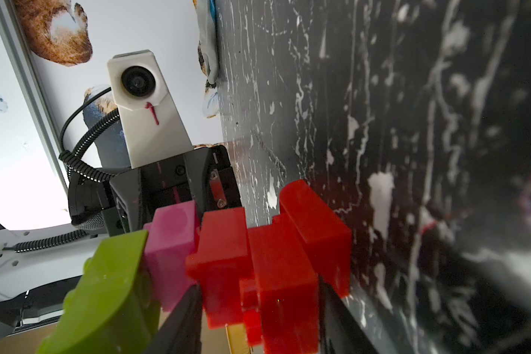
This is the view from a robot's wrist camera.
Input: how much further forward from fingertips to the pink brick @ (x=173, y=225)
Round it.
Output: around 2 centimeters
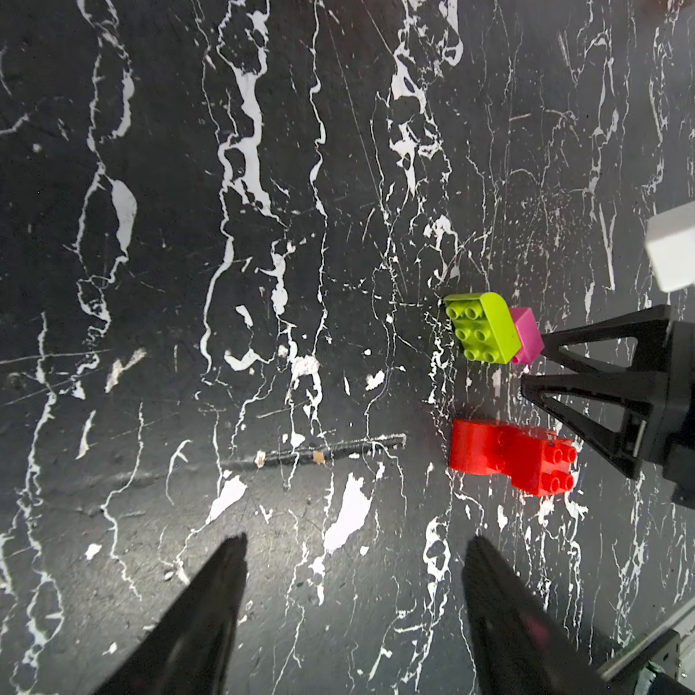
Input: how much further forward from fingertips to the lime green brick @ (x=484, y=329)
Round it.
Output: around 16 centimeters
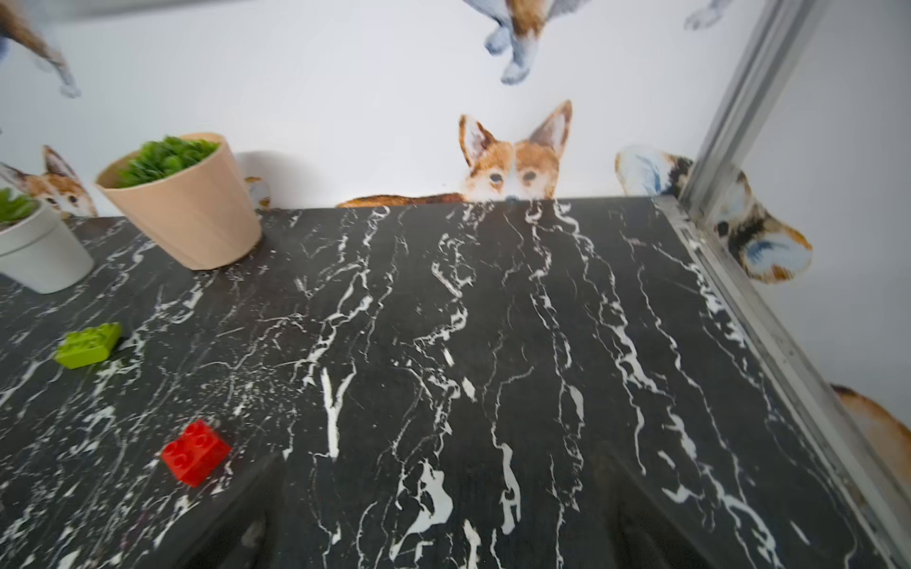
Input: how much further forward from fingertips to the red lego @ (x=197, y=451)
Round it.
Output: around 10 centimeters
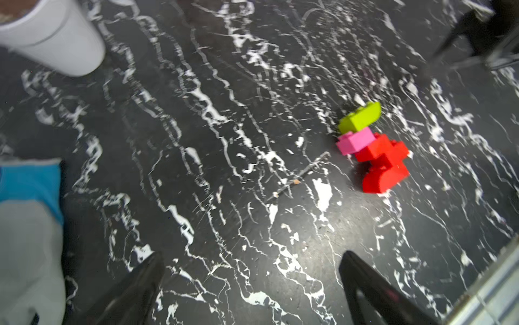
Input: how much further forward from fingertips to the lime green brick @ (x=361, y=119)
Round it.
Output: around 17 centimeters
